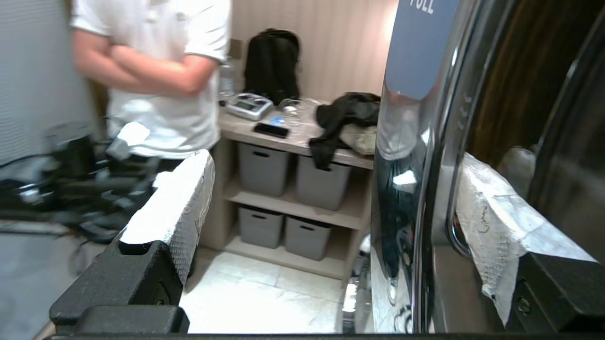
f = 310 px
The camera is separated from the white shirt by 3 ft.
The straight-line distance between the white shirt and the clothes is 2 ft.
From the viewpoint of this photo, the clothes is 4 ft away.
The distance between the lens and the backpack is 4 ft.
